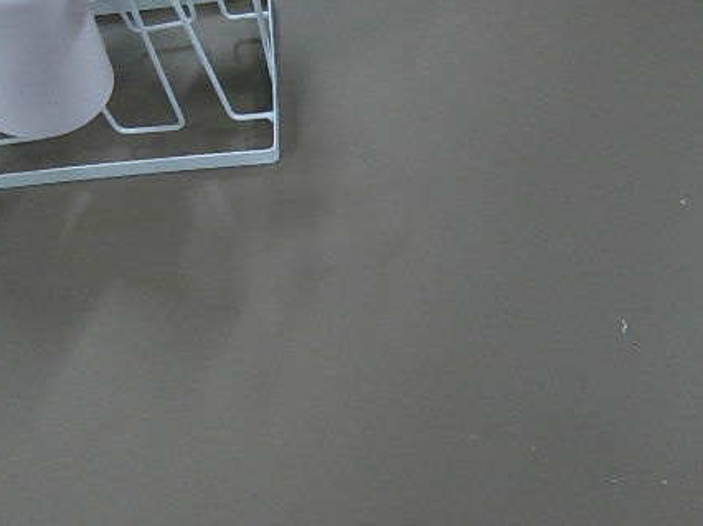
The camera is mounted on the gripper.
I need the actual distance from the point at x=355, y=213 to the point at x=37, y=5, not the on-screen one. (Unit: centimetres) 20.4 cm
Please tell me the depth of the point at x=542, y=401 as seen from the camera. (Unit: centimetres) 41.5 cm
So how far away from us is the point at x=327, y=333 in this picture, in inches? 17.1 in
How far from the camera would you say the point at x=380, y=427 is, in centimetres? 41.2 cm
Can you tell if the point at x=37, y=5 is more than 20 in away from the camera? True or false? false
